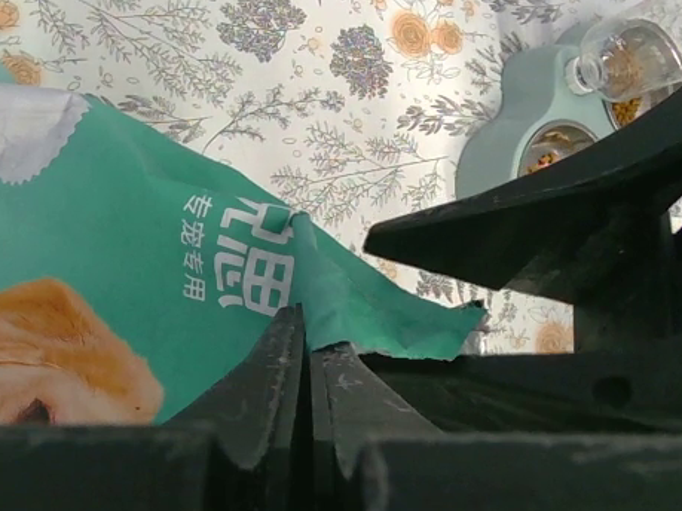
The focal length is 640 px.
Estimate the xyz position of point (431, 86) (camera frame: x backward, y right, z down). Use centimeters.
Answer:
(-56.0, 7.9, -14.8)

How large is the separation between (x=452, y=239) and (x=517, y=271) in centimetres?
2.6

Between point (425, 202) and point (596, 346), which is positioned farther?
point (425, 202)

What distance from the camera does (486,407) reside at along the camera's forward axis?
6.45 inches

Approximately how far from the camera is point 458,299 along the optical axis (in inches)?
22.06

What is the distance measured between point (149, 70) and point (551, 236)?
0.336 meters

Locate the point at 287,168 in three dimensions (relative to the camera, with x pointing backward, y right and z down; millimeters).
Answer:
(-488, -41, -67)

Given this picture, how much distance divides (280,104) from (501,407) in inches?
14.59

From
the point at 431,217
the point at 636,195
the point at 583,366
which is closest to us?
the point at 583,366

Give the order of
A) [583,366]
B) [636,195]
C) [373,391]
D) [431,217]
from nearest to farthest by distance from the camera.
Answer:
[373,391] < [583,366] < [636,195] < [431,217]

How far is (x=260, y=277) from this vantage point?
159 mm

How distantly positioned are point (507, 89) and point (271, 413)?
0.564 metres

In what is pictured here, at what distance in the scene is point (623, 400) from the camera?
143 millimetres

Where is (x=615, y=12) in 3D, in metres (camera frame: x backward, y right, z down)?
(-0.685, 0.294, -0.260)

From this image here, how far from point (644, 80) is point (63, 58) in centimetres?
44.7

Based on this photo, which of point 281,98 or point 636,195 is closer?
point 636,195

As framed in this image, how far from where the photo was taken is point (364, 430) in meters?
0.080

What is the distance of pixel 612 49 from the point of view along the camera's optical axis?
21.65 inches

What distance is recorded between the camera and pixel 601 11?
2.215 feet

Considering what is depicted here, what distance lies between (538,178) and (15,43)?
356 millimetres

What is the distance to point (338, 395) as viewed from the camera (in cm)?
9.2

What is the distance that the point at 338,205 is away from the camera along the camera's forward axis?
508 millimetres

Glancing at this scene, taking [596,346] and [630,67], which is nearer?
[596,346]
